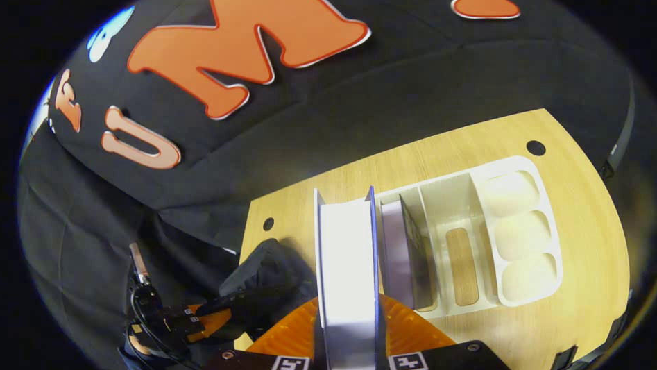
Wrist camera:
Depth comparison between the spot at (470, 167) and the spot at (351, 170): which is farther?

The farther one is the spot at (351, 170).

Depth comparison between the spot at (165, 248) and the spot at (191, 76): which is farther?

The farther one is the spot at (165, 248).

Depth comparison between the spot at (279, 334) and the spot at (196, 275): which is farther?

The farther one is the spot at (196, 275).

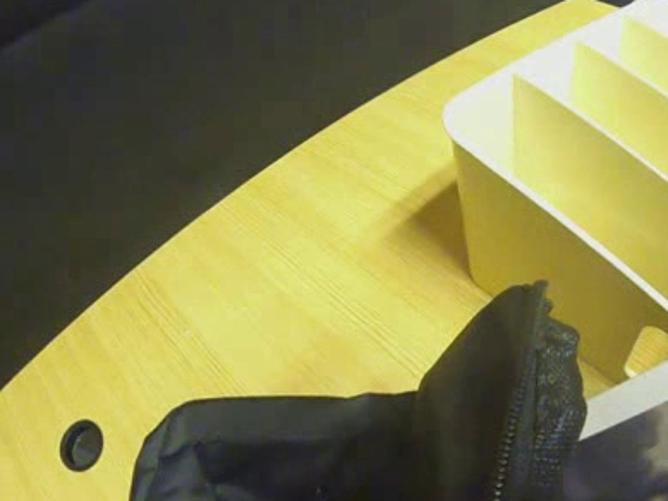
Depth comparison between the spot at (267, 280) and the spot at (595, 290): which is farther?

The farther one is the spot at (267, 280).

